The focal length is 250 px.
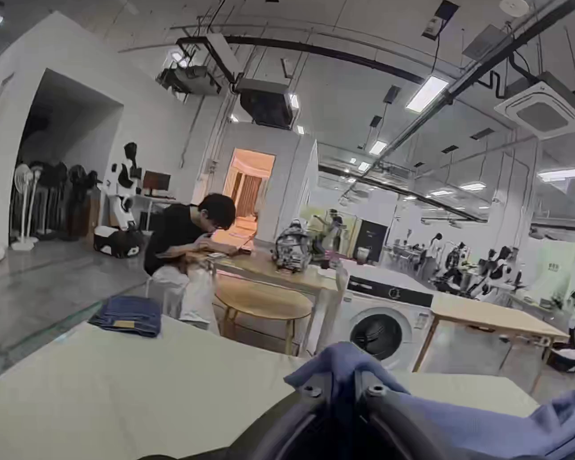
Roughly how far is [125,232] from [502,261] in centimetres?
603.1

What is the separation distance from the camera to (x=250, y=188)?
6.758 m

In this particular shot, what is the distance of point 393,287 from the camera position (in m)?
1.398

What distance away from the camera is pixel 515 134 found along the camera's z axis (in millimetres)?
4833

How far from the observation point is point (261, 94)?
16.433 ft

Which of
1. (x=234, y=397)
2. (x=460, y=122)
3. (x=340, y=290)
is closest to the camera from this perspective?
(x=234, y=397)

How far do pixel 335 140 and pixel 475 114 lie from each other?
15.362 feet

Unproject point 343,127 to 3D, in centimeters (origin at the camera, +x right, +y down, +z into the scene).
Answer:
(181.4, -364.2, 837.1)

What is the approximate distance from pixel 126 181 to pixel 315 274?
10.048ft

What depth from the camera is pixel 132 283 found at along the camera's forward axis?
2605 mm

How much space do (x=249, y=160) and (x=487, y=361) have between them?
6704 mm

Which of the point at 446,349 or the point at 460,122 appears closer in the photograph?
the point at 446,349

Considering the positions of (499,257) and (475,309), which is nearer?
(475,309)

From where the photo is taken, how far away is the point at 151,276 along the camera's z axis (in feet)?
5.239

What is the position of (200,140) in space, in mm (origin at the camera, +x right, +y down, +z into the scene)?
(-2184, -2209, 5910)

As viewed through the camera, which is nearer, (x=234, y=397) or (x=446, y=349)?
(x=234, y=397)

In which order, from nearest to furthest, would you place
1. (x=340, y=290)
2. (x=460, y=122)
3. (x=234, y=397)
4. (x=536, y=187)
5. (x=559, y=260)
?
(x=234, y=397) → (x=340, y=290) → (x=559, y=260) → (x=536, y=187) → (x=460, y=122)

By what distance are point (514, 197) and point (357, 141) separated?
541.2 centimetres

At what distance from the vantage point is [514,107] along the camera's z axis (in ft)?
7.030

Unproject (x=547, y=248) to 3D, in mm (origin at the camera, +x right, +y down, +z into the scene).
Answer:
(5331, 191, 3325)

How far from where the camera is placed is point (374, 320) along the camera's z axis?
4.748ft

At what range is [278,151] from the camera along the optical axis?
21.143ft

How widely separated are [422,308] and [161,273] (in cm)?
171.7
